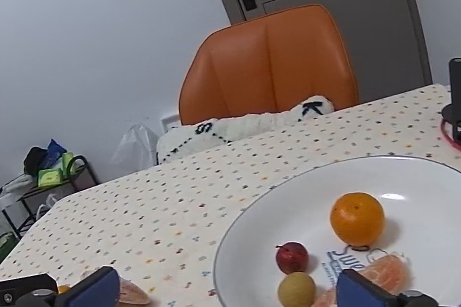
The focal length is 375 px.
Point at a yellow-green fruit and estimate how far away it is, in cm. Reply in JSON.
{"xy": [297, 291], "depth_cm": 23.7}
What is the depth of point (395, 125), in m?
0.448
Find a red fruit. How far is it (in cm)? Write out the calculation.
Location: (292, 258)
Edge pixels: (276, 260), (309, 255)
Span in pixels = √((309 - 276)² + (260 - 255)²) = 33 px
Actual span ≈ 2.5 cm
Distance = focal length × actual span / span in pixels = 375 × 2.5 / 33 = 28.4 cm
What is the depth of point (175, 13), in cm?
163.4
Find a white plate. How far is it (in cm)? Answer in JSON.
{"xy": [441, 193], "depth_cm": 26.2}
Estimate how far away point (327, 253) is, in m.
0.287
